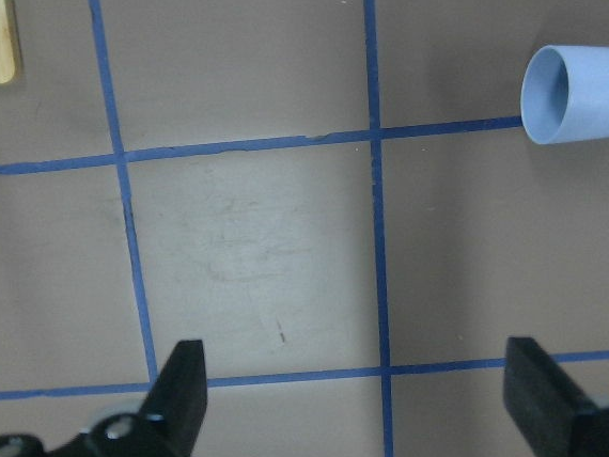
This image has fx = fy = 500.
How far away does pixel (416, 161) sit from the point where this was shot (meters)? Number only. 0.459
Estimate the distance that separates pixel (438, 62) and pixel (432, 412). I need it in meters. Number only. 0.350
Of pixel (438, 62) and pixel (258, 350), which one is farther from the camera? pixel (258, 350)
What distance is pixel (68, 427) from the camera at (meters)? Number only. 0.544
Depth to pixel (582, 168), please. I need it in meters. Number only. 0.453
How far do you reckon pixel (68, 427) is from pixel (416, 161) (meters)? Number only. 0.459
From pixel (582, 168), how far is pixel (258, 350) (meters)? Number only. 0.359
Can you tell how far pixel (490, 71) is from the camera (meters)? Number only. 0.438
